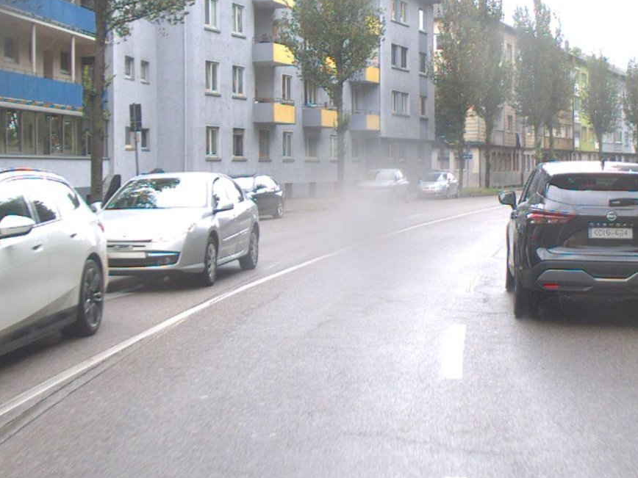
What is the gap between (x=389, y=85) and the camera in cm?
7049

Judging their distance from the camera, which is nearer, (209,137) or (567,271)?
(567,271)

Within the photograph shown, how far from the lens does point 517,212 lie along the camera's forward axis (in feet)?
45.5

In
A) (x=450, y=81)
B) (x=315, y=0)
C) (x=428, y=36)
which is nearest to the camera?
(x=315, y=0)

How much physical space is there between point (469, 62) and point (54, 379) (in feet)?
207

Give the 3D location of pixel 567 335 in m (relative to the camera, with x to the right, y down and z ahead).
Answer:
(2.36, 0.88, 11.28)

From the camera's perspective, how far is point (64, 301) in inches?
405

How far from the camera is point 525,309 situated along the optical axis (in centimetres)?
1142

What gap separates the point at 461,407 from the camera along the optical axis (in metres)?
7.97

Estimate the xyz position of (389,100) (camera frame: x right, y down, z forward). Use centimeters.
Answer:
(418, -787, 7041)

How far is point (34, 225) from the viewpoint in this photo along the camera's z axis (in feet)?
30.4

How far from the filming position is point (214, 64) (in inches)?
2048

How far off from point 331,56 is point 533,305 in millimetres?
40053

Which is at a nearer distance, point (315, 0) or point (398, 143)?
point (315, 0)

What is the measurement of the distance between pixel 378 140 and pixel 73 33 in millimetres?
31575

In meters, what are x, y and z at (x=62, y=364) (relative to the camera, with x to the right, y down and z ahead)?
(-2.08, 0.97, 9.82)

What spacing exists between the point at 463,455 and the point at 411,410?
134cm

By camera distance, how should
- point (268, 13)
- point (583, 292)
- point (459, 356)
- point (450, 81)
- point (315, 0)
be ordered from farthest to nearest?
point (450, 81)
point (268, 13)
point (315, 0)
point (583, 292)
point (459, 356)

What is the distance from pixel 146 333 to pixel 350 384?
3234 mm

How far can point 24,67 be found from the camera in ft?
132

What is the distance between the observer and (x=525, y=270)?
38.3ft

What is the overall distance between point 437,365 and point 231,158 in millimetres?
44489
